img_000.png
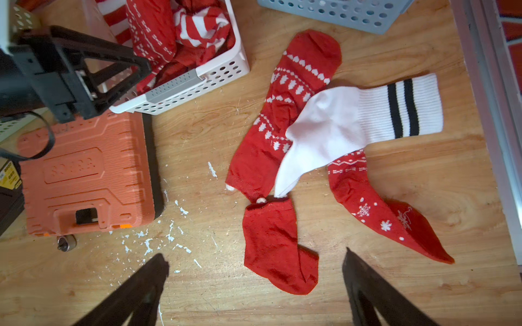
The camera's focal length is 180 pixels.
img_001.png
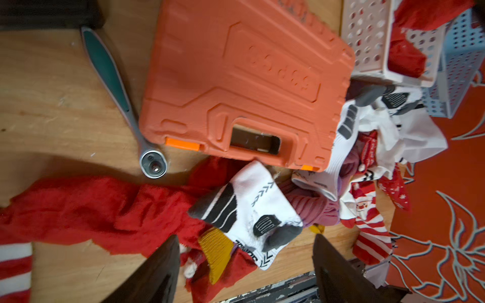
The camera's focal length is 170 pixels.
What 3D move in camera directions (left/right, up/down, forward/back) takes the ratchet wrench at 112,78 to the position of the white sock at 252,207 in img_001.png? 14.0 cm right; 14.0 cm down; 6.5 cm forward
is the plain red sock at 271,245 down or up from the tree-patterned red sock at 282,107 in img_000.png Down
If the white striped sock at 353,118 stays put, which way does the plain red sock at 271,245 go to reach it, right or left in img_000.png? Right
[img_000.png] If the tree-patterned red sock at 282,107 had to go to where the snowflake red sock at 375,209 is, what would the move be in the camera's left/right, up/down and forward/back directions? 10.3 cm right; 12.5 cm down; 5.2 cm back
